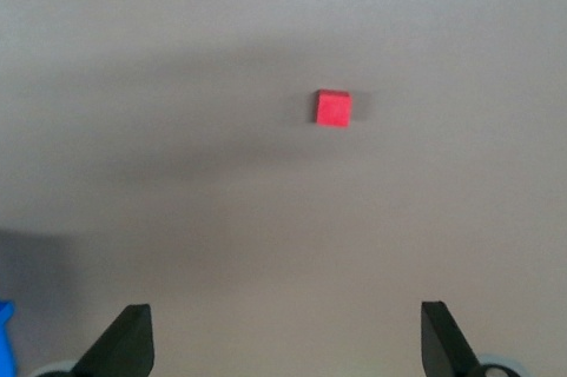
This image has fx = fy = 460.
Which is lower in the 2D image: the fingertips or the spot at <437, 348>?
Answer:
the spot at <437, 348>
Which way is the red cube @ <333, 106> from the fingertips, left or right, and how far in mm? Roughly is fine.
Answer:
32 right
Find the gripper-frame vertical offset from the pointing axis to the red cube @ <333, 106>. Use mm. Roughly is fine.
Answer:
60 up
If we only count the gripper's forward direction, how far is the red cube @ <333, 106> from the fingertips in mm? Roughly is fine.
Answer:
365
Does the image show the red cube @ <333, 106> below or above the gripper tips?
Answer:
above
